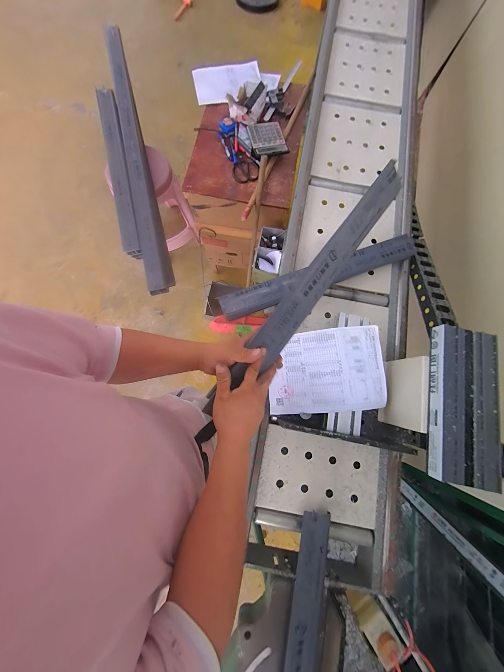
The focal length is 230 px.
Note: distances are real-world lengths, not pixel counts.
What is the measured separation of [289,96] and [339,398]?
4.110 feet

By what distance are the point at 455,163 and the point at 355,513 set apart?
2.62 m

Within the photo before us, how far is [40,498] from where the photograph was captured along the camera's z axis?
186mm

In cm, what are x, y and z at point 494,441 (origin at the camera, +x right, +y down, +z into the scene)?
(45.8, 19.9, 42.9)

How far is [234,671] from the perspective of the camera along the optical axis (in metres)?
0.50

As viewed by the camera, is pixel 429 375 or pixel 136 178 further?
pixel 136 178

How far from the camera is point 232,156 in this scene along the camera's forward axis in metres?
0.92

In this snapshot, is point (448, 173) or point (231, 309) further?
point (448, 173)

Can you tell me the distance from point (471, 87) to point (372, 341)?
2238mm

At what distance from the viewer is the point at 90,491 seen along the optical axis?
21.9cm

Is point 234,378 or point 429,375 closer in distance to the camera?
point 234,378

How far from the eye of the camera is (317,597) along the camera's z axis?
0.49 metres

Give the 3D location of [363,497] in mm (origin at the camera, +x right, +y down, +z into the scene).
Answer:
(290, 419, 590)

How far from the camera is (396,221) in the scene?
77.7 centimetres

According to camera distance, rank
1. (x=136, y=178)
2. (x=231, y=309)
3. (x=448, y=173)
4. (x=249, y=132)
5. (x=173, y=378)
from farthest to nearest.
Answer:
(x=448, y=173) → (x=173, y=378) → (x=136, y=178) → (x=249, y=132) → (x=231, y=309)

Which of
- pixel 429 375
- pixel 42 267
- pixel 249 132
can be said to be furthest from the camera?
pixel 42 267

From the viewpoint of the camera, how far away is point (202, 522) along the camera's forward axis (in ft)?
0.98

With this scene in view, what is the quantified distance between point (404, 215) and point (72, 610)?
43.26 inches

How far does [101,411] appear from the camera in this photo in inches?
10.62

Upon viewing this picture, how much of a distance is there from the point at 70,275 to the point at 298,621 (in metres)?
1.93

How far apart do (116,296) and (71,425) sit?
5.205ft

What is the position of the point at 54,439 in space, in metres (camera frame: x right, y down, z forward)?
(-0.185, 0.097, 0.213)

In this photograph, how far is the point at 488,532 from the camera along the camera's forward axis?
0.83 meters
